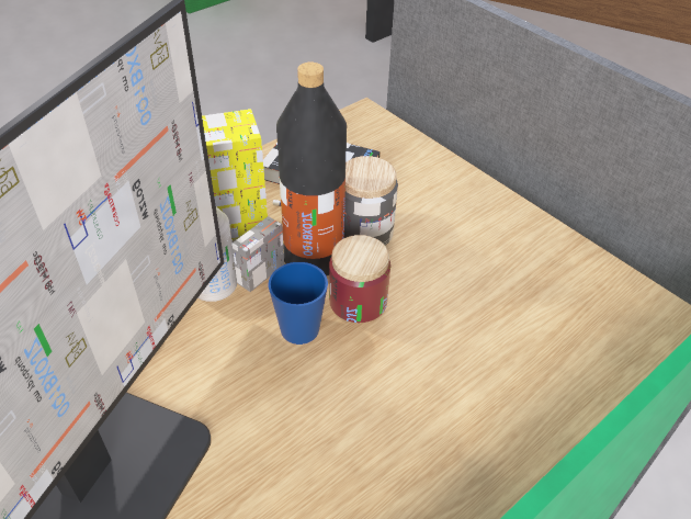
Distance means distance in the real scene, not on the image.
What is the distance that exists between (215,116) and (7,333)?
0.455m

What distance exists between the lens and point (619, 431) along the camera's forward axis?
2.271ft

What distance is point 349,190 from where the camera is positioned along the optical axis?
95.2 cm

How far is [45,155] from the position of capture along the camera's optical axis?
517mm

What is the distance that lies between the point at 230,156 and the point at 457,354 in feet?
1.289

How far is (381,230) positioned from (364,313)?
0.480ft

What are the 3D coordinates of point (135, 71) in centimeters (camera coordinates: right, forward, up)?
(-18.2, 59.0, 16.2)

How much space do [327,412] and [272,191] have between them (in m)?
0.425

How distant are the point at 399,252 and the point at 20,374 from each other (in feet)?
1.931

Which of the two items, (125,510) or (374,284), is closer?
(125,510)

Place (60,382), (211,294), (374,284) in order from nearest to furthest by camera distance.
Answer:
(60,382) < (374,284) < (211,294)

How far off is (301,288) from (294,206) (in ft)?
0.353

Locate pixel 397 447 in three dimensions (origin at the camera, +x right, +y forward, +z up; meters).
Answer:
(0.061, 0.800, -0.220)

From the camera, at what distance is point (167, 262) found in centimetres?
73.8

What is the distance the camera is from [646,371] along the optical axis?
2.897ft

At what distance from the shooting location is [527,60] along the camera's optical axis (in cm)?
107.3

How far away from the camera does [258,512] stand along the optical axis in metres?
0.741

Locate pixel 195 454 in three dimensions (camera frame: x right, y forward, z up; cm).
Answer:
(-17.0, 77.7, -22.2)

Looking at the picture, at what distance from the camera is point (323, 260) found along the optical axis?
96.3 cm

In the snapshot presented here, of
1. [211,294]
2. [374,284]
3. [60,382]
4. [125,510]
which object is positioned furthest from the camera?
[211,294]

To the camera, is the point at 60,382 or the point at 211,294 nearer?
the point at 60,382

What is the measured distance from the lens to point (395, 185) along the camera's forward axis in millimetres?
975
